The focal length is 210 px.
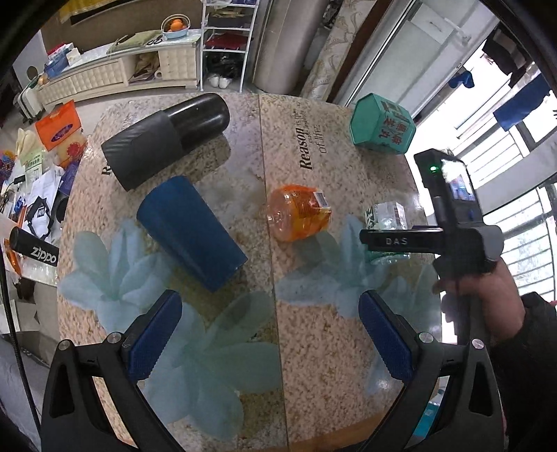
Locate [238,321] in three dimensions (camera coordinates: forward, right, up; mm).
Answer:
(233, -41, -107)

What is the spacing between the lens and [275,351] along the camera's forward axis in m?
0.230

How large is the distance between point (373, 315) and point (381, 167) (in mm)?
352

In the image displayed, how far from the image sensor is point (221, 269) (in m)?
0.195

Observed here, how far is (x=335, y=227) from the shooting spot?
0.298 metres

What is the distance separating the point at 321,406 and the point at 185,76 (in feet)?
5.843

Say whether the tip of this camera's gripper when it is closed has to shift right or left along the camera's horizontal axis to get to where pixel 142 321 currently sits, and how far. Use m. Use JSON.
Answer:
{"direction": "left", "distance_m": 0.060}

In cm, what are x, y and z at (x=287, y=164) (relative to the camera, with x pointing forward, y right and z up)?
(31.4, 2.1, 10.2)

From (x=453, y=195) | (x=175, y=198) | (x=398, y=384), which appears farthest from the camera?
(x=398, y=384)

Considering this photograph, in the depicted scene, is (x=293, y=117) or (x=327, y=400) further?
(x=293, y=117)

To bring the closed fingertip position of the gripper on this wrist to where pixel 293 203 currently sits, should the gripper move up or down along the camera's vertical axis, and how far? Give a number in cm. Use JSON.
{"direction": "up", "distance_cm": 6.4}

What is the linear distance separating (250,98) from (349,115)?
21.2 centimetres

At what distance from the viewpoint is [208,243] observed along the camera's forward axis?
0.195 m

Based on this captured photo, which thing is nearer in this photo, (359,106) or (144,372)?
(144,372)

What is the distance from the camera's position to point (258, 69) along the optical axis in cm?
121.6

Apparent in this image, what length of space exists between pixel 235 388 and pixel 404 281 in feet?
0.977

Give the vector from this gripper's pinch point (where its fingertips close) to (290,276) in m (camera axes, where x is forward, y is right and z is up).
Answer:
(0.132, 0.020, -0.023)

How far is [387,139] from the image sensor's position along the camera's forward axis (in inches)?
12.02

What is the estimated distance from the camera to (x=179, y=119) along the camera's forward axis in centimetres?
22.2

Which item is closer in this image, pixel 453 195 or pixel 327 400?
pixel 453 195

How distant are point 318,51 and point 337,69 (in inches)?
8.43

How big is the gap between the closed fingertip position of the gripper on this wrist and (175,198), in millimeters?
129

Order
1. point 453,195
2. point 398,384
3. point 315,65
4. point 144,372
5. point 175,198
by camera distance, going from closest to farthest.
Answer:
point 144,372 → point 453,195 → point 175,198 → point 398,384 → point 315,65

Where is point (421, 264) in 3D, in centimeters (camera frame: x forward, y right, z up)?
(31.8, 26.8, -6.1)

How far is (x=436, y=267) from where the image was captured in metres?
0.150

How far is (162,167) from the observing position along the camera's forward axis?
0.806 ft

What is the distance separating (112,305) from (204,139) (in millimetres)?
255
